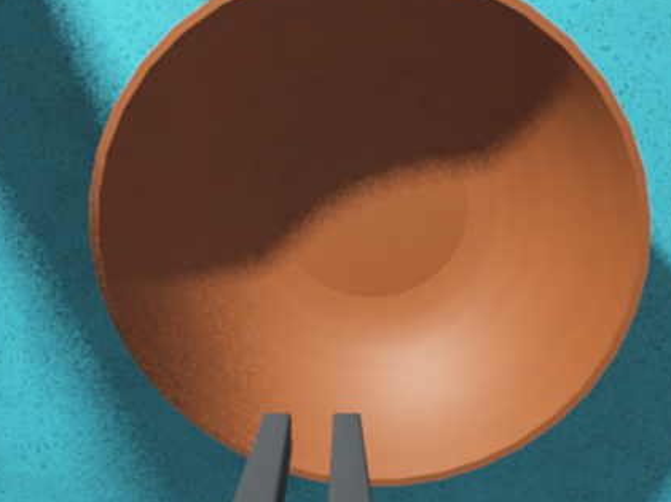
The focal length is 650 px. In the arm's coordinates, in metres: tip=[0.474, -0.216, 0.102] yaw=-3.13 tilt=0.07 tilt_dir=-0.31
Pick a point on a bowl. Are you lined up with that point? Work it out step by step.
Bowl: pixel (370, 215)
Going straight down, the gripper lands at: (357, 223)
Error right in the picture: about 0.005 m
Error up in the picture: about 0.003 m
Picture right, in the arm's axes = (cos(yaw), sin(yaw)) = (cos(-3.13), sin(-3.13)) = (-1.000, -0.012)
Picture up, in the arm's axes = (-sin(yaw), cos(yaw)) = (0.012, -1.000)
Move = error right * picture right + error up * picture up = 0.005 * (-1.000, -0.012) + 0.003 * (0.012, -1.000) = (-0.005, -0.003) m
Goal = tip + move = (0.474, -0.216) + (-0.005, -0.003) = (0.469, -0.219) m
Length of the move = sqrt((-0.005)^2 + (-0.003)^2) = 0.006 m
Lined up (within 0.02 m)? 0.006 < 0.02, so yes
